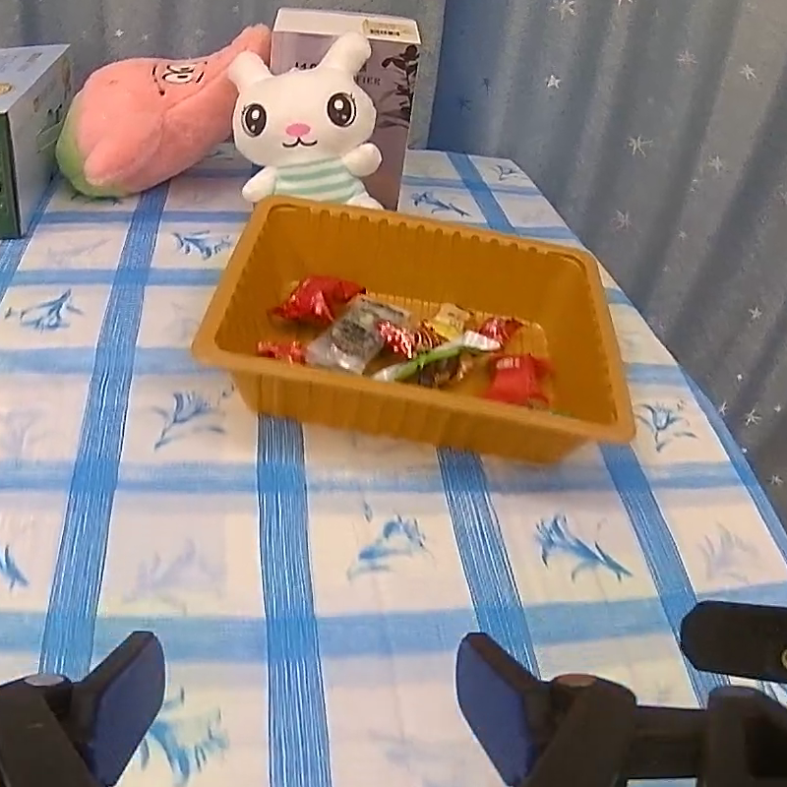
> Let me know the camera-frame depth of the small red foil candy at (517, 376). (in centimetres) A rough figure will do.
The small red foil candy at (517, 376) lies at roughly 50 cm from the camera.
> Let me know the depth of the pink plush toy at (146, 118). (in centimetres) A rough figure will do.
The pink plush toy at (146, 118) lies at roughly 62 cm from the camera.
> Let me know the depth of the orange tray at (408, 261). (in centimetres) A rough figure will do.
The orange tray at (408, 261) lies at roughly 57 cm from the camera.
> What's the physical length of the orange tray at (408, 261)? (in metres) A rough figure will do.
Judging from the image, the orange tray at (408, 261) is about 0.27 m long.
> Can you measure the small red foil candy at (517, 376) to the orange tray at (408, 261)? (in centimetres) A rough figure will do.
Measured in 3D, the distance from the small red foil candy at (517, 376) to the orange tray at (408, 261) is 14 cm.
